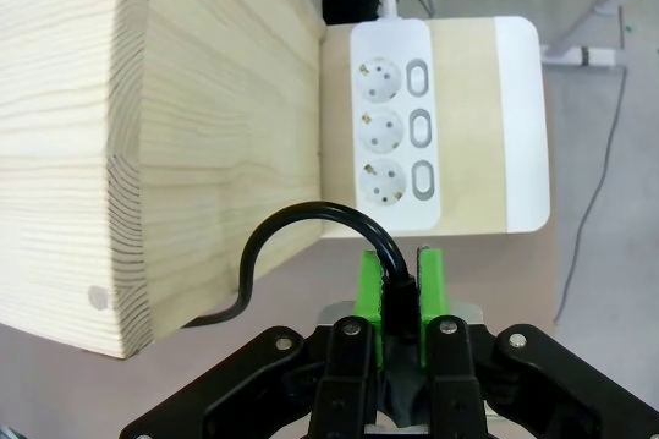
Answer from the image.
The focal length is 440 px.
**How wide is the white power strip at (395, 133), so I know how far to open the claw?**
Best guess: 68 millimeters.

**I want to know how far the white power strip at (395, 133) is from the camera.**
Around 357 millimeters.

